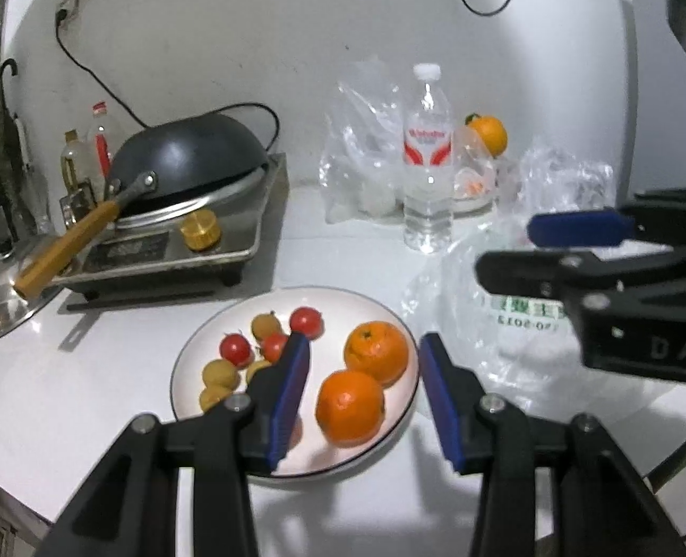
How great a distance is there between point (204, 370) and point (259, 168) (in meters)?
0.36

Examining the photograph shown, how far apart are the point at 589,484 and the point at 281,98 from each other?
0.73 metres

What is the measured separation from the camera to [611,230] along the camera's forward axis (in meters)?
0.11

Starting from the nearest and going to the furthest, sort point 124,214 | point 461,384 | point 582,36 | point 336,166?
point 461,384, point 124,214, point 336,166, point 582,36

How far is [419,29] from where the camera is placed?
529mm

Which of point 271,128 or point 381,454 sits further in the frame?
point 271,128

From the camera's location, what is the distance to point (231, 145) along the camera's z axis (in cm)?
44.7

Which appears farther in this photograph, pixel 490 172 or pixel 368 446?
pixel 490 172

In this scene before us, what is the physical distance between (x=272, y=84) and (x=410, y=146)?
42.5cm

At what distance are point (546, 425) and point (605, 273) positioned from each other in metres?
0.04

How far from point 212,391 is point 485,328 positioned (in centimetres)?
21.9

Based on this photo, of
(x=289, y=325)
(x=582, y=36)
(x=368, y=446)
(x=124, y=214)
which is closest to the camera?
(x=368, y=446)

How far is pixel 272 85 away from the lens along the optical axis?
588 mm

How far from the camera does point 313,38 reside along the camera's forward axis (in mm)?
537

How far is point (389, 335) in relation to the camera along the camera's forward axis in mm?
211

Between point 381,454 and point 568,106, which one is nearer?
point 381,454

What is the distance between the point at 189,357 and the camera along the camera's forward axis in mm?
228

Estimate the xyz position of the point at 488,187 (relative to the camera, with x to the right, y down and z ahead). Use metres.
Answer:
(0.228, -0.141, 0.460)

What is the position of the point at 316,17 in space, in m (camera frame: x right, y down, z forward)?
(-0.063, -0.536, 0.511)

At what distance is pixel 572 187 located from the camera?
1.028 ft

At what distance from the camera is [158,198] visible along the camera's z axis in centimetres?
37.8

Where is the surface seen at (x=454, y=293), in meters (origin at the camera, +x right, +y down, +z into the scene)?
(0.094, 0.013, 0.263)

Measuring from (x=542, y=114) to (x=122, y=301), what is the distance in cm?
93.8
